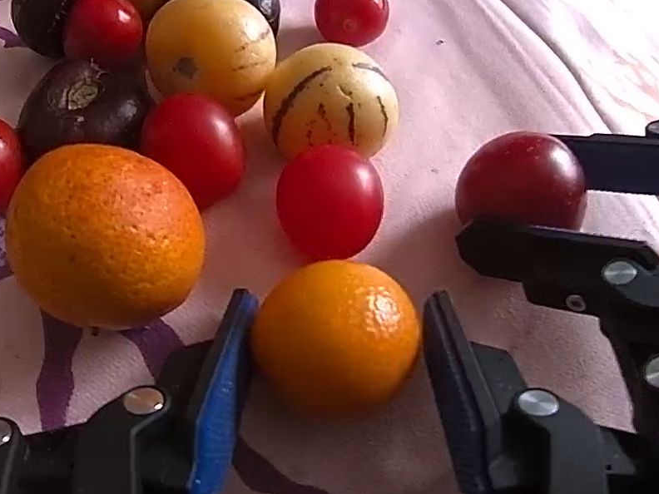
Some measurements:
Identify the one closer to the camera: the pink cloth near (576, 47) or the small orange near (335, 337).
small orange
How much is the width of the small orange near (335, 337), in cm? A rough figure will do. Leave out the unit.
3
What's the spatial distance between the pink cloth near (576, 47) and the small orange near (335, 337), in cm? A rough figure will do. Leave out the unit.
20
